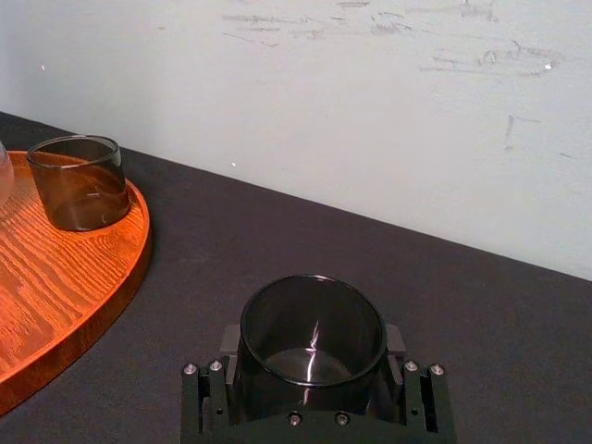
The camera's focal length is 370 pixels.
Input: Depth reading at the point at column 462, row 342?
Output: The estimated depth of the point at column 462, row 342 from the camera is 23.9 cm.
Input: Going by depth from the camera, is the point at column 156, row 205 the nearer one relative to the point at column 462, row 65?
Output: no
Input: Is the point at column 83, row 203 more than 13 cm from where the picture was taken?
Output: yes
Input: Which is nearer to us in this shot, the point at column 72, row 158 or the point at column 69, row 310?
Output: Between the point at column 72, row 158 and the point at column 69, row 310, the lens is nearest to the point at column 69, row 310.
